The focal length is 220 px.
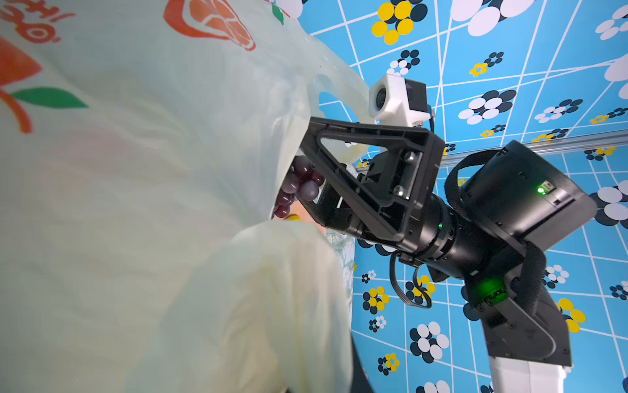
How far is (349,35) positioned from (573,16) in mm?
437

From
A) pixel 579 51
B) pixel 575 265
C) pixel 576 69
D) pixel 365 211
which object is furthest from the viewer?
pixel 575 265

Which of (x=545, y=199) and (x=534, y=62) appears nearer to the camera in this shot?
(x=545, y=199)

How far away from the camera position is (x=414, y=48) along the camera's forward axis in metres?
0.511

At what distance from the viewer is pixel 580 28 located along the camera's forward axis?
0.440m

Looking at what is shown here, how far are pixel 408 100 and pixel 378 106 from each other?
0.026 m

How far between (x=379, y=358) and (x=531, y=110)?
2.806 feet

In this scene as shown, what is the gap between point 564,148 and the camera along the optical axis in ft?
2.339

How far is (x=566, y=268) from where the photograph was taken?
62.1 centimetres

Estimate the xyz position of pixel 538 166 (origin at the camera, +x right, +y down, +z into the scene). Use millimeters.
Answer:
(143, -10, 149)

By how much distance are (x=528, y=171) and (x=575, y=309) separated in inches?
29.56

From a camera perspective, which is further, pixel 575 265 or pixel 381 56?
pixel 575 265

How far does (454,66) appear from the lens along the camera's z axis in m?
0.538

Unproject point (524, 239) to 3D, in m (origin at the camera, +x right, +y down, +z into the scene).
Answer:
(0.143, 0.039, 0.159)

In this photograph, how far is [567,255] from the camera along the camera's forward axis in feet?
2.065

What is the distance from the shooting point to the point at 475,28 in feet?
1.504

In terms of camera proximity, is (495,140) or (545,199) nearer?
(545,199)

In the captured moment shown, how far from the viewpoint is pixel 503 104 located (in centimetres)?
62.6

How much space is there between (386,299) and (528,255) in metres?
0.722

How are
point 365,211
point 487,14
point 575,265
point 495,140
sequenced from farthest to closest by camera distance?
point 495,140 > point 575,265 > point 487,14 > point 365,211

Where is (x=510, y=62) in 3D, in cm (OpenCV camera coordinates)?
(43.0, -26.3, 51.6)

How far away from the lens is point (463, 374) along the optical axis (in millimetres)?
633

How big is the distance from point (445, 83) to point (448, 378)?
2.578 ft
